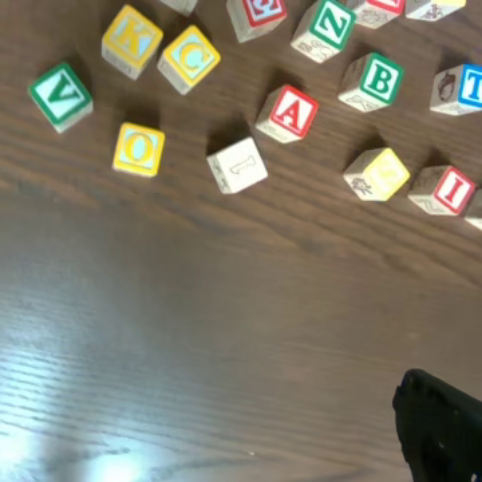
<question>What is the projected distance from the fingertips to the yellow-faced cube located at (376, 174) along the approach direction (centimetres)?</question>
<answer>24.6</answer>
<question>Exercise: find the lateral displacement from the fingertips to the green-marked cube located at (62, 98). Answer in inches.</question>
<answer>3.1 left</answer>
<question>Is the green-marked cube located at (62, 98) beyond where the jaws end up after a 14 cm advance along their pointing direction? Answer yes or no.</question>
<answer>Yes.</answer>
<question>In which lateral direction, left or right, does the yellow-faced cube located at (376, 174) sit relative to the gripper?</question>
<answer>right</answer>
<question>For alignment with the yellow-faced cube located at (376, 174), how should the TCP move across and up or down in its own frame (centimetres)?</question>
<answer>14.5 right, then 2.7 down</answer>
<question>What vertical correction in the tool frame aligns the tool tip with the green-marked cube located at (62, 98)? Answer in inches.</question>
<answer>1.3 up</answer>
